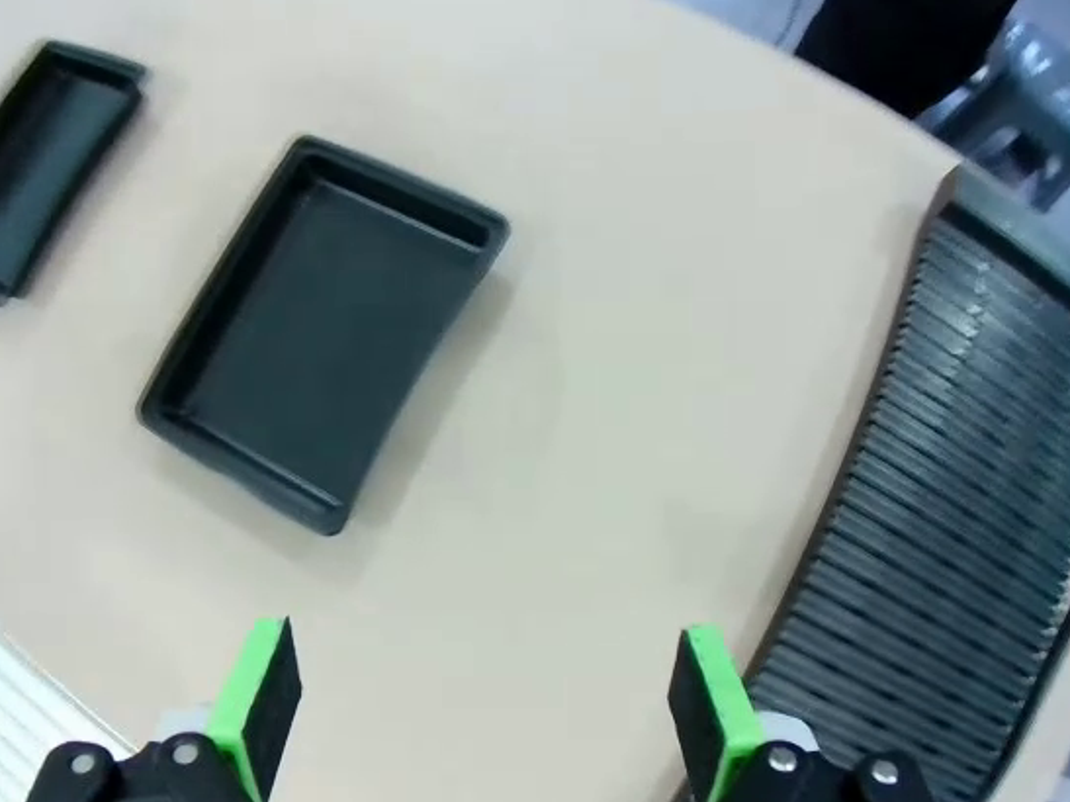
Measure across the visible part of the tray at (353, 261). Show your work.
Real size ≈ 18.8 cm
Opposite edges: (232, 477), (404, 174)
Size in the image = √((404 - 232)² + (477 - 174)²) = 348 px
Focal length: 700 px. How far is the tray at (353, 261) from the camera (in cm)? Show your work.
Distance = focal length · real size / size in the image = 700 · 18.8 / 348 = 37.8 cm
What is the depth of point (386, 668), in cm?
36.0
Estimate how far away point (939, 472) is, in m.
0.331
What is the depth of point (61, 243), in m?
0.411
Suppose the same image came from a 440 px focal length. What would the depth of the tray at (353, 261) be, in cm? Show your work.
Distance = focal length · real size / size in the image = 440 · 18.8 / 348 = 23.8 cm
